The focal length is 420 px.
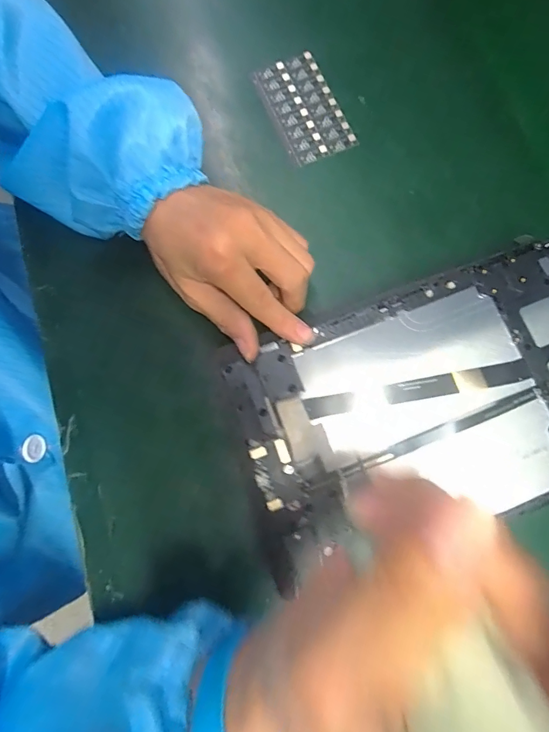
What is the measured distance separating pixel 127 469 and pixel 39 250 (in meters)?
0.164

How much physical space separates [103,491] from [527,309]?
29.9 centimetres

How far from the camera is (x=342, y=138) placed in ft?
1.000

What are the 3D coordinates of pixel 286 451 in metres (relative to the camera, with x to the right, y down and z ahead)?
(0.009, 0.050, 0.256)

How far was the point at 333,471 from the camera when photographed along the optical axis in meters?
0.253

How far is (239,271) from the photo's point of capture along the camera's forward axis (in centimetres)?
23.4

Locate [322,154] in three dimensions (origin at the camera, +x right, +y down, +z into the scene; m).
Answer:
(0.039, -0.166, 0.306)

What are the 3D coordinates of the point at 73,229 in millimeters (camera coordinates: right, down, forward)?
(-141, -99, 300)

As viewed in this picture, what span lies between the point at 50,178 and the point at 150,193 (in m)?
0.071

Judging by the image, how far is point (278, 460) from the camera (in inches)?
10.03

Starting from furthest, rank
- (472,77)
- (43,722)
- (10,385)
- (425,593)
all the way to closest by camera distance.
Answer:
(472,77) > (10,385) > (43,722) > (425,593)

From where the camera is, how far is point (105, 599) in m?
0.279

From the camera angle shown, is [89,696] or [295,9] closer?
[89,696]

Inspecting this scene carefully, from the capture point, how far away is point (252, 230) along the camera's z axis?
0.231m

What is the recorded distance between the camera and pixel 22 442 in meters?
0.324

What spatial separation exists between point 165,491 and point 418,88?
45.8cm

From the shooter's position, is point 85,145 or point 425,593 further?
point 85,145

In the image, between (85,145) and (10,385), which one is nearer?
(85,145)

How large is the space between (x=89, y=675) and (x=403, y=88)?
54.6 cm

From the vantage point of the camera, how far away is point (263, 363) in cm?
26.6

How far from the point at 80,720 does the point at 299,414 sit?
171mm

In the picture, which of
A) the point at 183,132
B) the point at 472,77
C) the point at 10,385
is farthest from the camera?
the point at 472,77

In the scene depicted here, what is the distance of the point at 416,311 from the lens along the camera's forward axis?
26.1 cm
